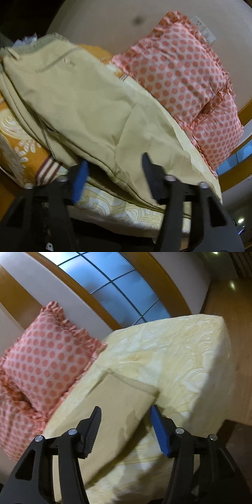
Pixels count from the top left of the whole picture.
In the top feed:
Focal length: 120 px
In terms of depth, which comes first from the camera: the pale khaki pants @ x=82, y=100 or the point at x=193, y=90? The pale khaki pants @ x=82, y=100
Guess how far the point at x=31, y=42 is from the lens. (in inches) Approx. 5.4 in
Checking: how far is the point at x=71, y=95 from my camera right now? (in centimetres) Approx. 14.0 cm
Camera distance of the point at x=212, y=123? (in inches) Approx. 20.9 in
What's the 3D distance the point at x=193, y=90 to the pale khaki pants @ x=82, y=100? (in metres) Approx. 0.502 m
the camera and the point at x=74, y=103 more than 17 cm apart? No
